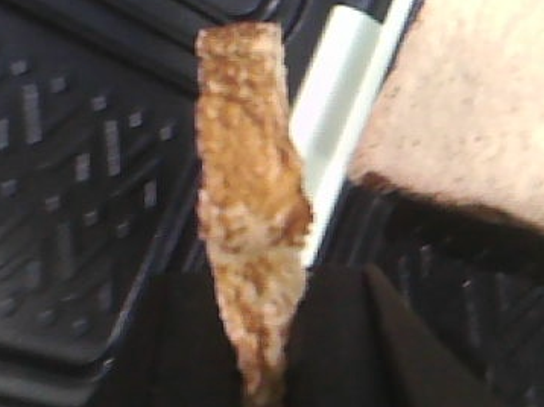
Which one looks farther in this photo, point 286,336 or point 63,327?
point 63,327

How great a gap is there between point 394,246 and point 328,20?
83 millimetres

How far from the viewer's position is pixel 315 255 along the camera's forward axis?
256 millimetres

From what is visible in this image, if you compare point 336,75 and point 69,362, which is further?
point 336,75

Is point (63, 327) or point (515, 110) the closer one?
point (515, 110)

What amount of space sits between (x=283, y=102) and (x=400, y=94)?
0.12 m

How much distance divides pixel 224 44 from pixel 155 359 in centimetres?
5.8

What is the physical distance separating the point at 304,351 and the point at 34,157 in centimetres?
14.1

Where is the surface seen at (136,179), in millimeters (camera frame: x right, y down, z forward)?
(-43, -7, 235)

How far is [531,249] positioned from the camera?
0.668 ft

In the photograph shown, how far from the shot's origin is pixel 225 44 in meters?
0.13

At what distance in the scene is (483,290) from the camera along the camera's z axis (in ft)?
0.69

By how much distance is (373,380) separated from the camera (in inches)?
3.83

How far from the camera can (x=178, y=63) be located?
0.23 metres

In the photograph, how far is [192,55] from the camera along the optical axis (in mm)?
238

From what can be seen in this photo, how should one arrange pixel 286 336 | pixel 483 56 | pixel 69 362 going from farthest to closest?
pixel 69 362 → pixel 483 56 → pixel 286 336

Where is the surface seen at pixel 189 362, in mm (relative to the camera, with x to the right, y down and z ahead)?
(-10, 20, 96)

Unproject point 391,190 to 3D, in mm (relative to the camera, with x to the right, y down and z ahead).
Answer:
(37, -4, 232)

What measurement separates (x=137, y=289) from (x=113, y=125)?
0.173 feet

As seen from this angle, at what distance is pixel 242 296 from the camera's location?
0.336 ft

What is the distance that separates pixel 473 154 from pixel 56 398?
5.58 inches

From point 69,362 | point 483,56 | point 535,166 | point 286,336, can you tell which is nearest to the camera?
point 286,336

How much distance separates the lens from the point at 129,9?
0.734ft
